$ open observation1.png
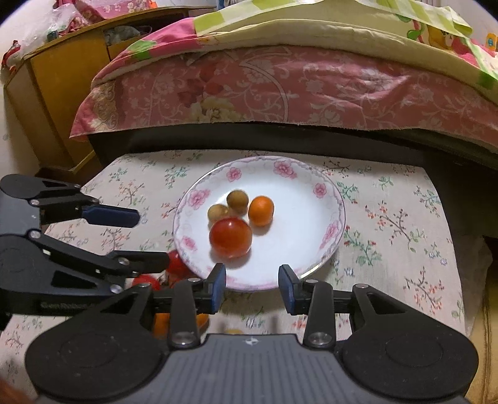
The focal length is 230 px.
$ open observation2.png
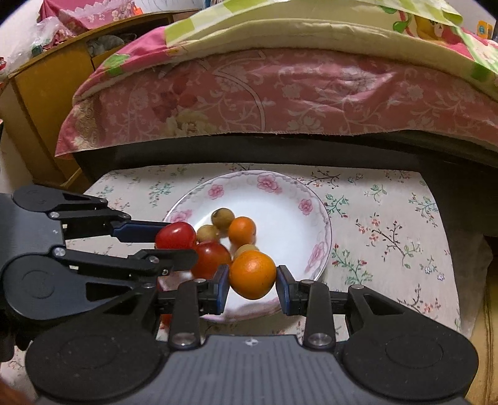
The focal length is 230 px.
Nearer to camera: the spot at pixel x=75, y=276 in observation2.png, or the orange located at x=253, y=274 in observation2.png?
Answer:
spot at pixel x=75, y=276 in observation2.png
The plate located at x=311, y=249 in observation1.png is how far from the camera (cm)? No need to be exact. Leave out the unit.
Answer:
22
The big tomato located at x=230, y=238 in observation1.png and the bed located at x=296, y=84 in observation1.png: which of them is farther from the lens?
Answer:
bed
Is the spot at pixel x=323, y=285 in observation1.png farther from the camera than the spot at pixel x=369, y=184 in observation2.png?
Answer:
no
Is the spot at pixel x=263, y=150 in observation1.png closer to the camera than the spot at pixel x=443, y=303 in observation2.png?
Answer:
no
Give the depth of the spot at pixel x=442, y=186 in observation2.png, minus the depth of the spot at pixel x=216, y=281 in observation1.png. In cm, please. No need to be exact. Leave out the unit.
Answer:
15
